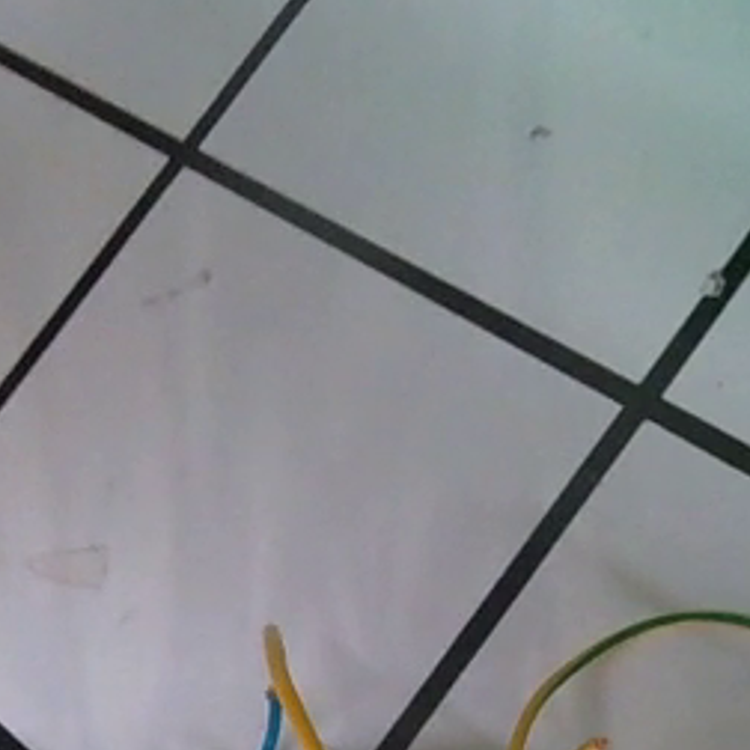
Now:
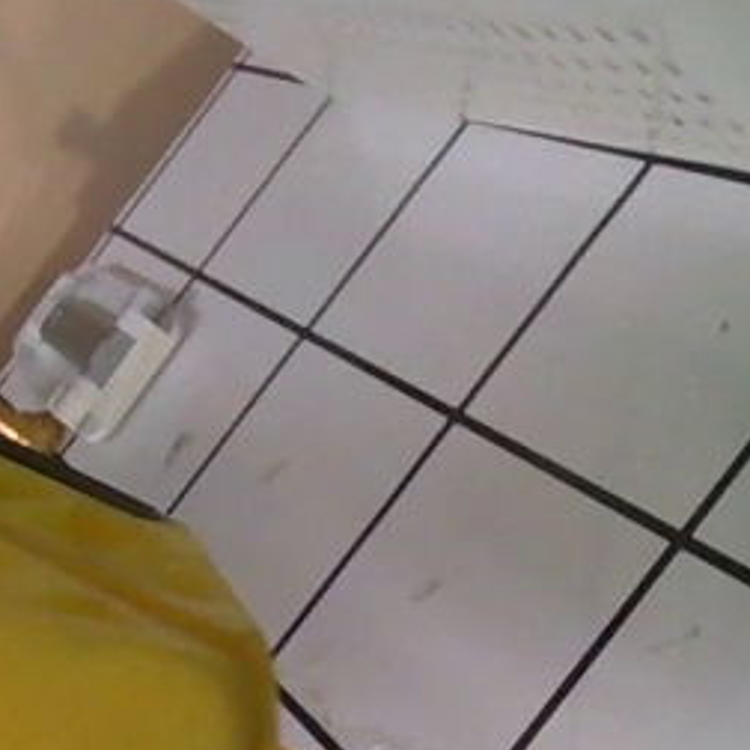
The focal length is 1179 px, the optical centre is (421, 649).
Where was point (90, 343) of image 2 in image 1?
out of view
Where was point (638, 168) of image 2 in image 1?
out of view
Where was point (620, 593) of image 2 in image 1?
[103, 229]
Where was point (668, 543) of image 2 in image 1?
[166, 159]
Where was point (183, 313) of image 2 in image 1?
out of view
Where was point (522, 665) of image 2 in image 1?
out of view
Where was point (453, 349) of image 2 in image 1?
out of view
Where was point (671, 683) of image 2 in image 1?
[170, 347]
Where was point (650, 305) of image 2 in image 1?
out of view
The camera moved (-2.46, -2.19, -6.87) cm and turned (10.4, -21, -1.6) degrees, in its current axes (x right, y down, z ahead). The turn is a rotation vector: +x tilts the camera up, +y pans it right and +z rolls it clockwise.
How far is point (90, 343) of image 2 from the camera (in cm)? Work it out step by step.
Match in image 1: out of view, so can't triangulate
Depth by eye ≈ 48.3 cm
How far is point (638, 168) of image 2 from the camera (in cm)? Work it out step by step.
Match in image 1: out of view, so can't triangulate
Depth by eye ≈ 36.2 cm
